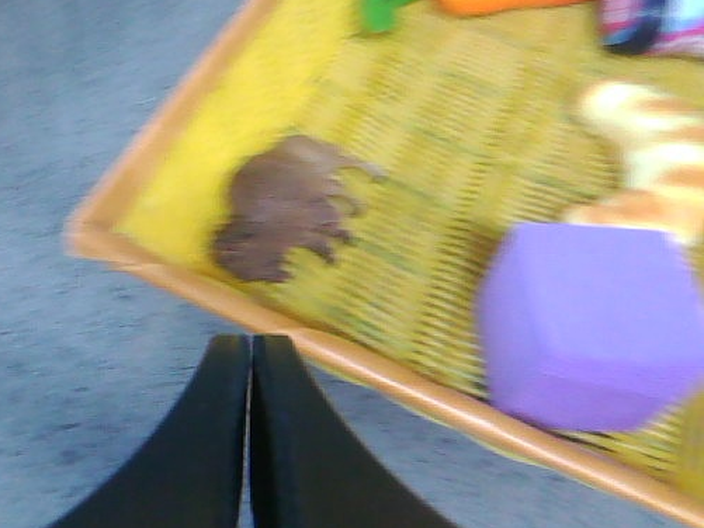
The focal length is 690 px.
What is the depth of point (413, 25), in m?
0.413
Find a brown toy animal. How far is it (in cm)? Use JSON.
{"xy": [284, 190], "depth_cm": 29.2}
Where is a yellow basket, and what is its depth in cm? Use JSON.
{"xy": [453, 101], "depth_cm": 38.5}
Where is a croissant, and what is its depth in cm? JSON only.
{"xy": [655, 129], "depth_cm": 34.5}
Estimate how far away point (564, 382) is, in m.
0.243
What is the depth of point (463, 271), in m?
0.321
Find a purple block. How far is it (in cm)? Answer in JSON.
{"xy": [589, 315], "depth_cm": 24.5}
